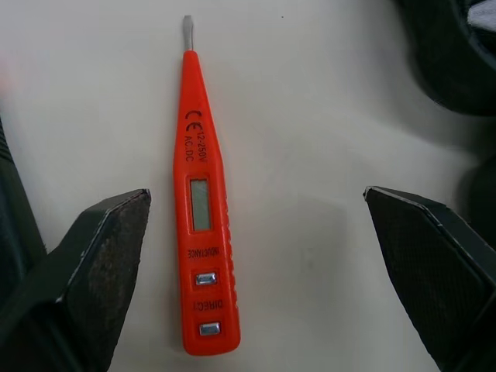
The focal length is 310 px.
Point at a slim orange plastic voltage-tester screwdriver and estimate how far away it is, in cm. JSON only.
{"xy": [204, 224], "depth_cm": 10.0}
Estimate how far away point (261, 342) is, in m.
0.09
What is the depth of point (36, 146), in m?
0.11
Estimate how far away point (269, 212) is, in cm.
10.6
